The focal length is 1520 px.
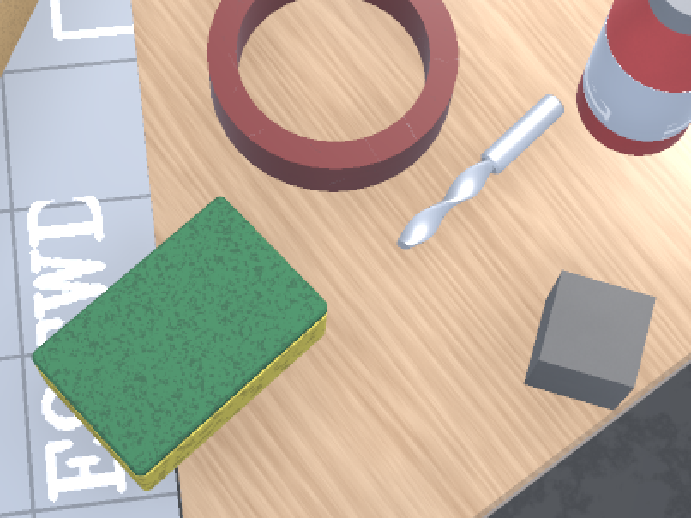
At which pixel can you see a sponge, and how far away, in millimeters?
(182, 342), 542 millimeters

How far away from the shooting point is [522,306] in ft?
1.940

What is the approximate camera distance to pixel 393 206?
60.2cm

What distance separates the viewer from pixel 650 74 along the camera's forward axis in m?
0.549

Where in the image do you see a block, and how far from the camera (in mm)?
(590,340), 551 mm

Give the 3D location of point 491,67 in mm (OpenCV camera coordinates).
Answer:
(60, -78, 624)

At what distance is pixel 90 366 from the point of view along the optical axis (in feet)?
1.764

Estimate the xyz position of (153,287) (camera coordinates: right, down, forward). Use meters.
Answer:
(-0.069, 0.010, 0.548)

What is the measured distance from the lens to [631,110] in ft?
1.898

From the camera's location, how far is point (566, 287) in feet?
1.827

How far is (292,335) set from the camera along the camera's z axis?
21.43 inches

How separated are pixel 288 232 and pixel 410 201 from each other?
5.0 centimetres

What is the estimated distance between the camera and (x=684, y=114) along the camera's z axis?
0.580 m
